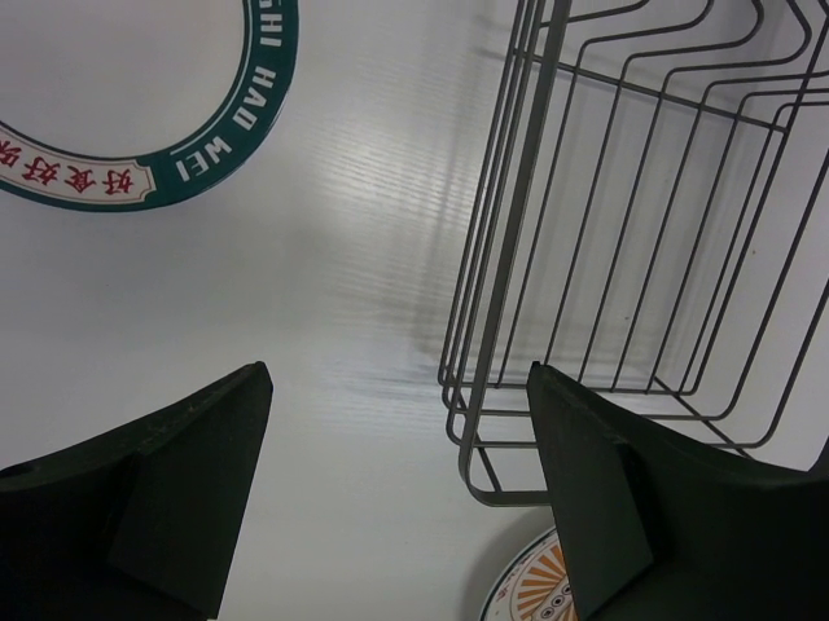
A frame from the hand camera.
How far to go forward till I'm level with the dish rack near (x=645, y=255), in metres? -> The dish rack near (x=645, y=255) is 0.169 m ahead.
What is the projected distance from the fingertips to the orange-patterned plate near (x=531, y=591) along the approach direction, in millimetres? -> That'd be 9 mm.
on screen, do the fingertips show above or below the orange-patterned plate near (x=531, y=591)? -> The fingertips appear above the orange-patterned plate near (x=531, y=591) in the photo.
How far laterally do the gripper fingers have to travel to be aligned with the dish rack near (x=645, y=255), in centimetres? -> About 16.3 cm to the right.
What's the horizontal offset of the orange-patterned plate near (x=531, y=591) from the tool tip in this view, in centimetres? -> Probably 10.1 cm to the right.
